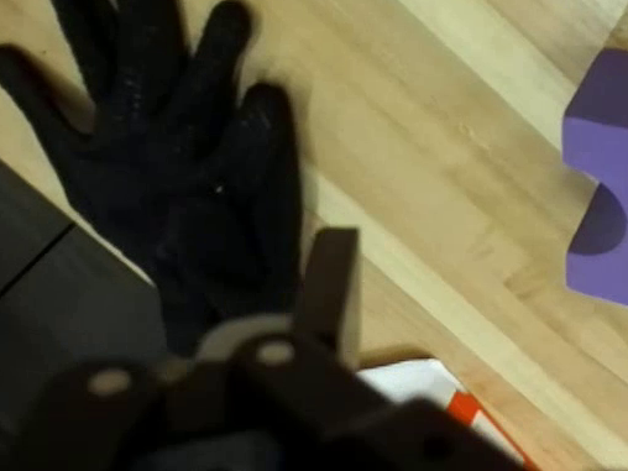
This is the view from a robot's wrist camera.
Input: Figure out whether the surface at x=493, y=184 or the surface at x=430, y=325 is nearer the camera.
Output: surface at x=493, y=184
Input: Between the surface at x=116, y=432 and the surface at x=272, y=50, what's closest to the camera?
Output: surface at x=116, y=432
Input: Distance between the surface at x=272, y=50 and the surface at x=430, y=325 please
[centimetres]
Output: 15.7
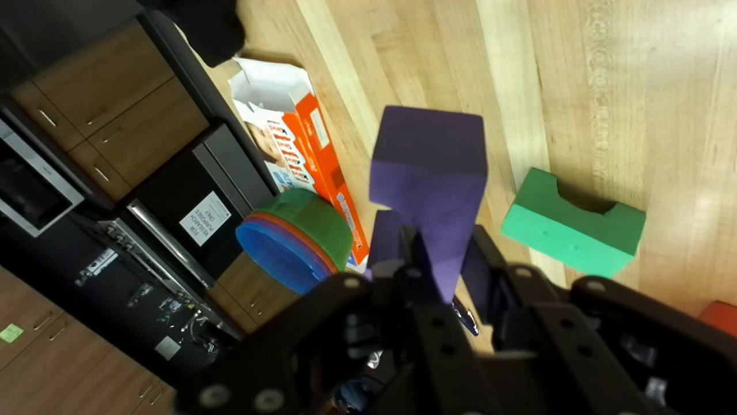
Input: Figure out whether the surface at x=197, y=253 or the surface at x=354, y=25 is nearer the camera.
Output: surface at x=354, y=25
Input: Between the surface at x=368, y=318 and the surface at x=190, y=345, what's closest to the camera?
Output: surface at x=368, y=318
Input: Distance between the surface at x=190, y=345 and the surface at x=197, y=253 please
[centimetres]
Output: 98.4
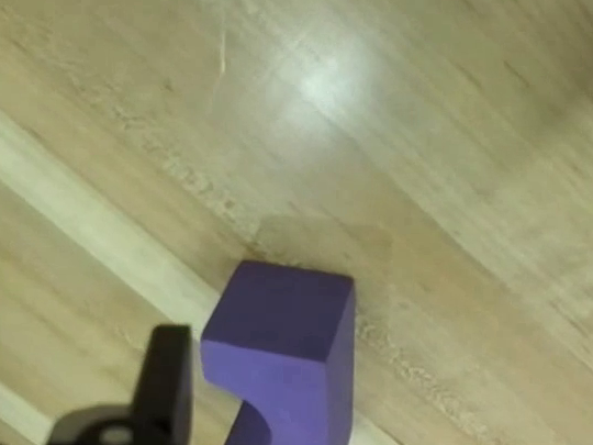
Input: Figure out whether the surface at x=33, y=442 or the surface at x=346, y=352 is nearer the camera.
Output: surface at x=346, y=352
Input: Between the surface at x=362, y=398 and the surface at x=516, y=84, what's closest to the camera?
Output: surface at x=516, y=84
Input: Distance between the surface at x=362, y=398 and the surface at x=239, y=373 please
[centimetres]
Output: 6.7
